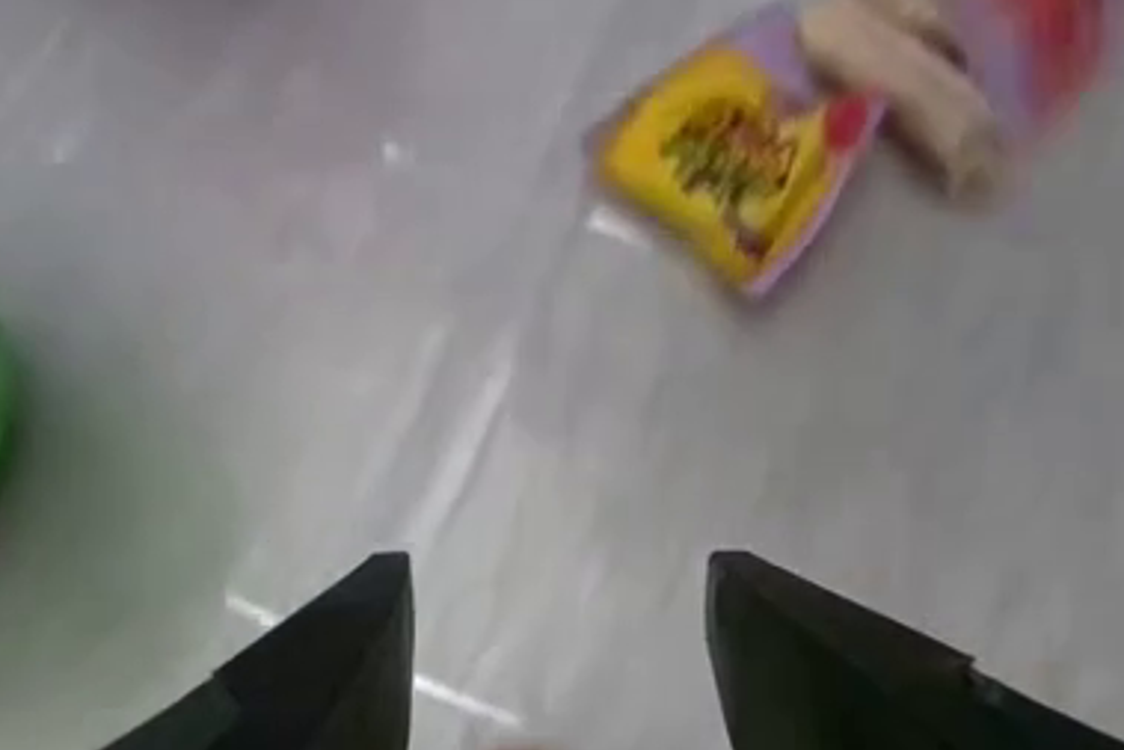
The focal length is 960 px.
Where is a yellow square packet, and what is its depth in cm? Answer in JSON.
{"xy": [731, 149], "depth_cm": 29.1}
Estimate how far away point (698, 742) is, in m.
0.250
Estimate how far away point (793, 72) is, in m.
0.293
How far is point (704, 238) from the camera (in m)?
0.288
